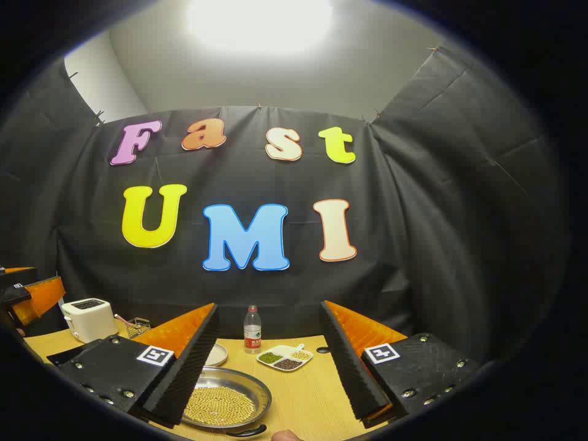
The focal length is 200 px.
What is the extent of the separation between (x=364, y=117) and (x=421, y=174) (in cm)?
74.0

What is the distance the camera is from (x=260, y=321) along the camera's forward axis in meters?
0.58

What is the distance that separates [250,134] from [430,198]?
3.003 feet

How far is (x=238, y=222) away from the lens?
2.530 ft

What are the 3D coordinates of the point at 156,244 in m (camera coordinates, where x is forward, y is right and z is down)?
(0.662, -0.563, 0.110)

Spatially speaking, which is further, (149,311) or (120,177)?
(120,177)

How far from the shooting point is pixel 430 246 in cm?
63.6

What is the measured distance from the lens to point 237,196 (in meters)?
0.80

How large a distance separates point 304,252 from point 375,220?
377 mm

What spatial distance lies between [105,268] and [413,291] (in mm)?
1378

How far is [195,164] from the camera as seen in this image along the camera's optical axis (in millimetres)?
795

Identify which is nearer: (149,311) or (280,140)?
(149,311)

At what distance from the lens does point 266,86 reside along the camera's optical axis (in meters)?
1.70

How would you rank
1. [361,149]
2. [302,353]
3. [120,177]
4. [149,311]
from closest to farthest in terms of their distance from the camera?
[302,353], [149,311], [120,177], [361,149]

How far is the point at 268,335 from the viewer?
667 mm

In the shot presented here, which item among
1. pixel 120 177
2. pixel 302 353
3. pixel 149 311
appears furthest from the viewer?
pixel 120 177

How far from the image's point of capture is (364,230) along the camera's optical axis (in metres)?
0.85

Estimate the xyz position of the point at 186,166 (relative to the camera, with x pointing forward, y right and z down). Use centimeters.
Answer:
(78.2, -48.9, -28.9)

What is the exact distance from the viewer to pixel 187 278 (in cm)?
66.7

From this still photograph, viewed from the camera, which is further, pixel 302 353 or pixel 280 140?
pixel 280 140

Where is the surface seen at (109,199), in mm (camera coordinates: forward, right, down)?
(631, -883, -125)

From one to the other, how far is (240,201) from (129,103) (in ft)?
7.48

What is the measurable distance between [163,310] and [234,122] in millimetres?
1099
